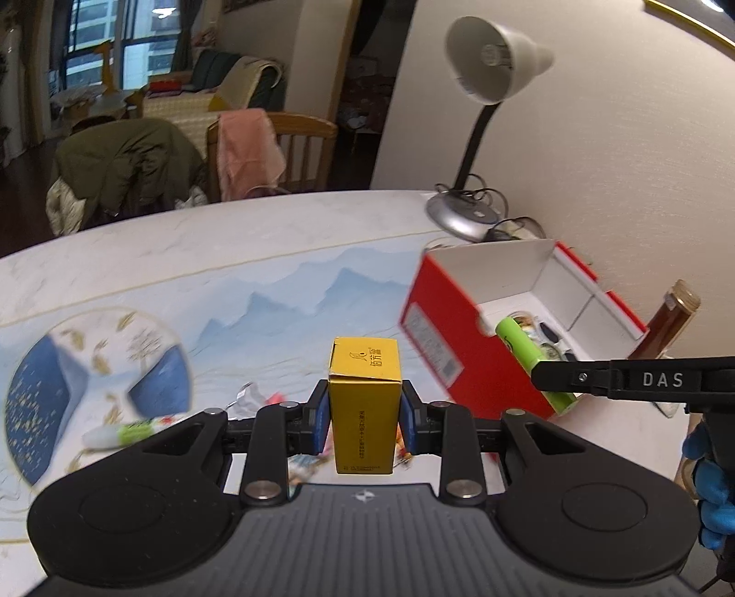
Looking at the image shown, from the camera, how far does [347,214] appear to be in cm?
61.5

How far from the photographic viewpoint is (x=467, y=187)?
36.23 inches

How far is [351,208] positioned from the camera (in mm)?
633

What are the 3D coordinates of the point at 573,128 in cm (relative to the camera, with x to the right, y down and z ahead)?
(48.0, -40.7, 60.5)

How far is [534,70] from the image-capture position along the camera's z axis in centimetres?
36.3

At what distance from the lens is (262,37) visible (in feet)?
6.084

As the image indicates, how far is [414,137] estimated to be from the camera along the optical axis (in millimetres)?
1044

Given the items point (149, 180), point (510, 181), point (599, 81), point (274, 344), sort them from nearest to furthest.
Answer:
1. point (274, 344)
2. point (599, 81)
3. point (510, 181)
4. point (149, 180)

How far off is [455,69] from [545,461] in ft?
1.840

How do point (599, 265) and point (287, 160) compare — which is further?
point (287, 160)

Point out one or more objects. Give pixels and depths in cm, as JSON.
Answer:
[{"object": "lamp", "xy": [475, 141], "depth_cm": 61.4}, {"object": "table", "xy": [184, 257], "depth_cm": 43.9}, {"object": "yellow carton", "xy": [364, 404], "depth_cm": 13.2}, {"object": "marker", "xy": [124, 434], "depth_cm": 23.3}]

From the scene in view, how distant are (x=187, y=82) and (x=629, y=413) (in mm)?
4428

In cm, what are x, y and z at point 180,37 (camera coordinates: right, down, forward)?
(-232.3, -339.4, 287.1)

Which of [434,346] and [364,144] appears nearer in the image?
[434,346]

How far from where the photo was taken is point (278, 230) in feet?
1.743

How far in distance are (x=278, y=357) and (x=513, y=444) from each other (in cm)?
31.0

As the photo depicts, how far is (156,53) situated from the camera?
283.8 cm

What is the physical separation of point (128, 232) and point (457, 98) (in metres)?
0.907
